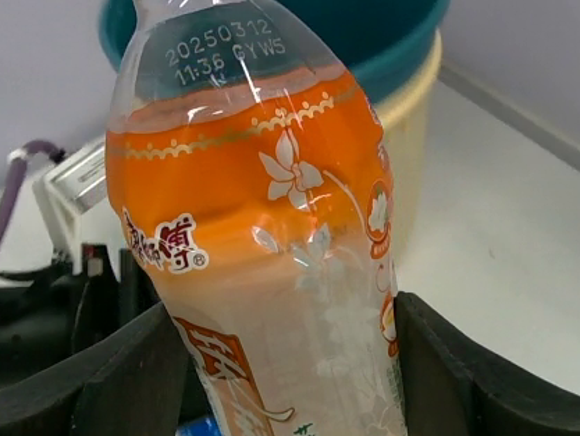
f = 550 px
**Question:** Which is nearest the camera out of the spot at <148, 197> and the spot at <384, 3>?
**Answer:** The spot at <148, 197>

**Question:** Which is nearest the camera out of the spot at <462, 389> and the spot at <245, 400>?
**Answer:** The spot at <462, 389>

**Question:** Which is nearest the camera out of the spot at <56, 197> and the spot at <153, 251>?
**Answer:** The spot at <153, 251>

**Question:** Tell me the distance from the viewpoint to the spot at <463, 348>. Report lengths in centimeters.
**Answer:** 9.9 centimeters

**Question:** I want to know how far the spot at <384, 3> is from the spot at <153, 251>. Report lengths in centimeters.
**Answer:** 41.5 centimeters

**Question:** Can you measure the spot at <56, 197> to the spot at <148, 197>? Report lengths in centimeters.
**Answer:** 20.9 centimeters

